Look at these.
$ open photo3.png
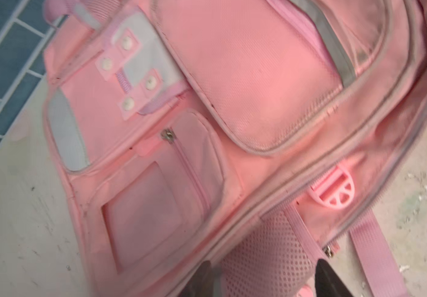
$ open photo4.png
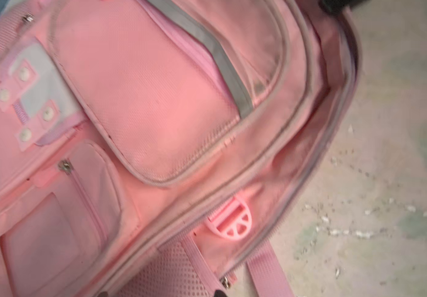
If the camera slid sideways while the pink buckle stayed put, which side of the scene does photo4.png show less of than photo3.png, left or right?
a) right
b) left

b

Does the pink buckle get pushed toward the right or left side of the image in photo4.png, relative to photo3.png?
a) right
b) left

b

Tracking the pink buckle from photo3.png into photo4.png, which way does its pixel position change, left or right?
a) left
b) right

a

